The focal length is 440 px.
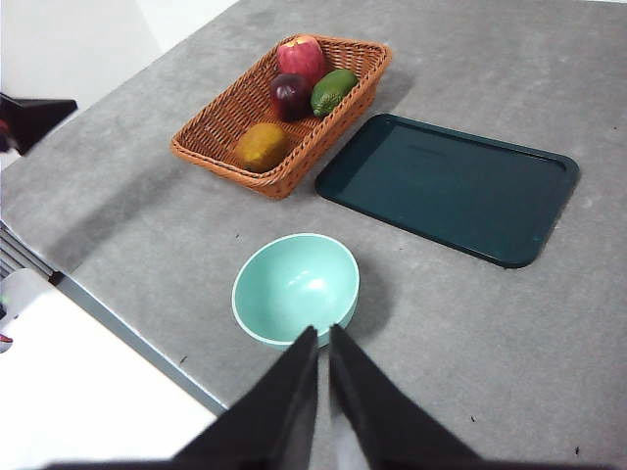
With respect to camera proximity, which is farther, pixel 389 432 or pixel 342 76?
pixel 342 76

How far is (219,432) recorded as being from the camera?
0.240 ft

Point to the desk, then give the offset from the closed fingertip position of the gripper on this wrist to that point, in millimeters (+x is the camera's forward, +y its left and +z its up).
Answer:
(471, 342), offset (267, -131, -66)

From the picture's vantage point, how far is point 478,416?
1.151ft

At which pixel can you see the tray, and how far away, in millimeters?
[451,185], 505 millimeters

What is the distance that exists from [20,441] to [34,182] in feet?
1.390

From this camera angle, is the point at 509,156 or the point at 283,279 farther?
the point at 509,156

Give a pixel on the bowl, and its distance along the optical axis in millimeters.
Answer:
(296, 288), 454 millimeters

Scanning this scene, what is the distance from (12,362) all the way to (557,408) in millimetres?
535

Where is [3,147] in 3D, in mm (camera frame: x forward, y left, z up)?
(444, 319, 87)

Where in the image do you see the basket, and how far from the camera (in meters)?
[211,128], 0.613 meters

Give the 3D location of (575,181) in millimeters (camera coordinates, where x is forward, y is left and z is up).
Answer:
(471, -269, 55)

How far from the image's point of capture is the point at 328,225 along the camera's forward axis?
0.511 m

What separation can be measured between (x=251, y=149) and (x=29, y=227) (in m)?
0.346

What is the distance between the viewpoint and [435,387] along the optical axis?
1.221 feet

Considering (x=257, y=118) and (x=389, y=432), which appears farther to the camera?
(x=257, y=118)

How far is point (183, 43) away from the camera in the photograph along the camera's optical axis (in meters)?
0.895

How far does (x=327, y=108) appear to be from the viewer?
585mm

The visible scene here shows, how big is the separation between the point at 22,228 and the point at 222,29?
1.757 ft

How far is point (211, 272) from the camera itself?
1.652 ft

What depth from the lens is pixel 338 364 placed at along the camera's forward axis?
99 mm
